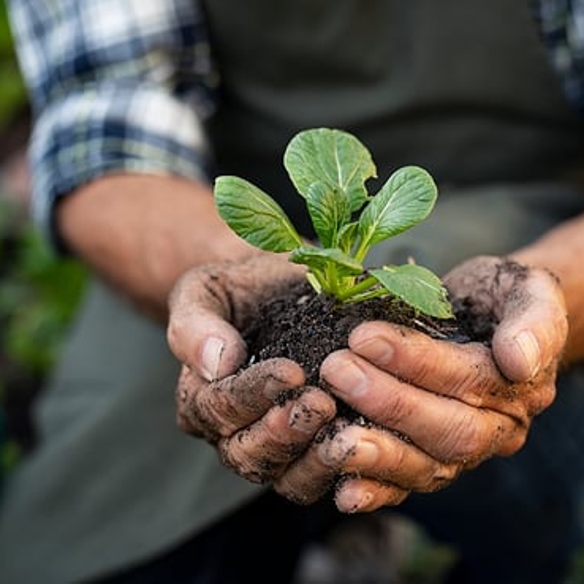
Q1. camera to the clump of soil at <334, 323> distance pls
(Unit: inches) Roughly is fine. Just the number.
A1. 30

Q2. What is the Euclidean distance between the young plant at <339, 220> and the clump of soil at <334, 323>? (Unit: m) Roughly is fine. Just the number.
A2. 0.04

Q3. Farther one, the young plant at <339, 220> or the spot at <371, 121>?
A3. spot at <371, 121>

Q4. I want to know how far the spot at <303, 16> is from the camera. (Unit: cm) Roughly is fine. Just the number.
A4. 102

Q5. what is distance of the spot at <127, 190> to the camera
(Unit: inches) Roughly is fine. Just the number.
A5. 39

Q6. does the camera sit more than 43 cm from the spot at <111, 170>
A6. yes

